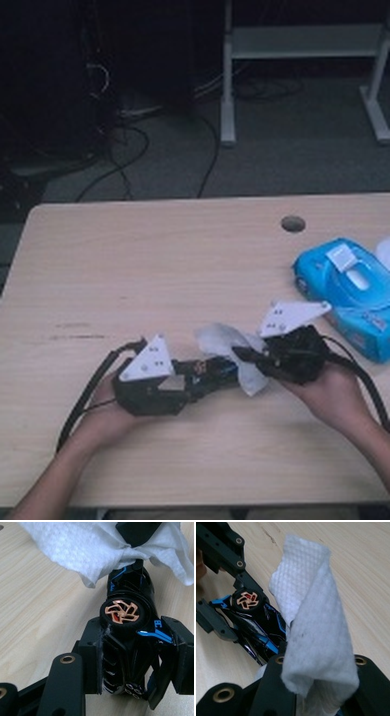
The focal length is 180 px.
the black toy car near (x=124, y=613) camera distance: 7.6 cm
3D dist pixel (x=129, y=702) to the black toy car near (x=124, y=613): 7.5 cm
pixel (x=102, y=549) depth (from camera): 11.0 cm
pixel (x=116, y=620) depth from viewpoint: 7.5 cm
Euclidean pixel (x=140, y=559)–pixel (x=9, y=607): 15.7 cm
